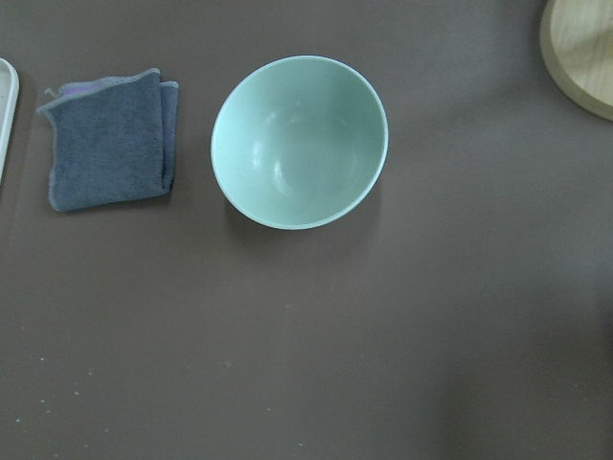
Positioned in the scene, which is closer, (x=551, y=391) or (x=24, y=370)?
(x=551, y=391)

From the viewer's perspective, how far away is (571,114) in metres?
0.339

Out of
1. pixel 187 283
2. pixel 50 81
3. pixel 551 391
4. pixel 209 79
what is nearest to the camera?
pixel 551 391

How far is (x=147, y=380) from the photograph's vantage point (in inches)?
14.94

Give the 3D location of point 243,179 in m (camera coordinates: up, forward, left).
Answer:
(0.040, 0.358, 0.052)

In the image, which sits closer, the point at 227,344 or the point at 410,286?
the point at 410,286

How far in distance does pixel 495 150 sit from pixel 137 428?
0.372m

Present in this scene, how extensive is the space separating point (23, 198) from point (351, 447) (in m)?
0.391

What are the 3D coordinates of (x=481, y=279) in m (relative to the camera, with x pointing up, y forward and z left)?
(-0.038, 0.333, -0.130)

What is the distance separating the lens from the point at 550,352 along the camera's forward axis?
31.3 cm

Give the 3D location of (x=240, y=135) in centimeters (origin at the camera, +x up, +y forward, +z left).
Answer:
(7.6, 36.2, 5.5)

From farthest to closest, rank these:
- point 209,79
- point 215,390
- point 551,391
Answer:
point 209,79, point 215,390, point 551,391

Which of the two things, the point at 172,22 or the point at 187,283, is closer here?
the point at 187,283

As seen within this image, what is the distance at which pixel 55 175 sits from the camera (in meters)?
0.428

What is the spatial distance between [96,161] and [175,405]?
0.779 feet

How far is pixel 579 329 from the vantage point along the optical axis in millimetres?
311

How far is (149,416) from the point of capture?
37.3cm

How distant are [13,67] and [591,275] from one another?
0.589 metres

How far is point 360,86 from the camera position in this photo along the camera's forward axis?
1.065 feet

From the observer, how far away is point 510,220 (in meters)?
0.335

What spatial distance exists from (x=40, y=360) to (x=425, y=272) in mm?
355

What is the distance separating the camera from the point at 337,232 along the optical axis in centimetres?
36.4

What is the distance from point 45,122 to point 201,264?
0.238 metres
